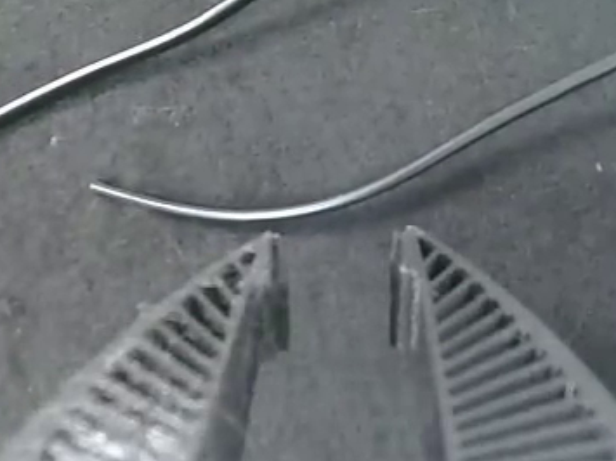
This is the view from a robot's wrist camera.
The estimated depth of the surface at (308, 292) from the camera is 16.8 centimeters.
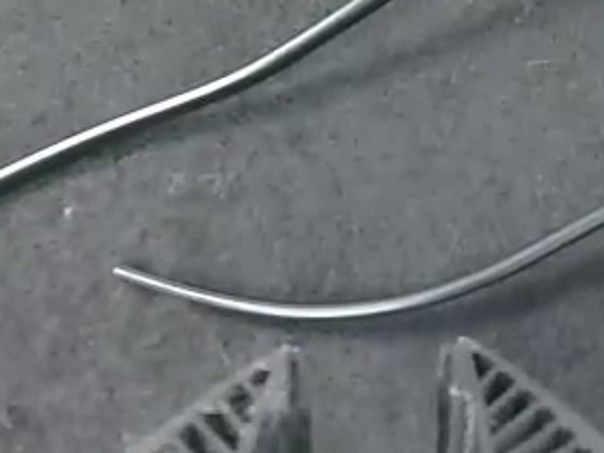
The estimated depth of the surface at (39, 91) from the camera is 20.1 centimeters.
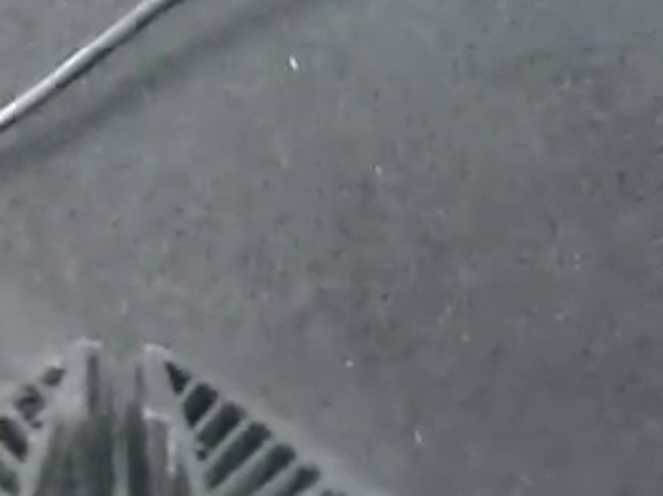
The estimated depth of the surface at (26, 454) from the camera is 10.8 centimeters.
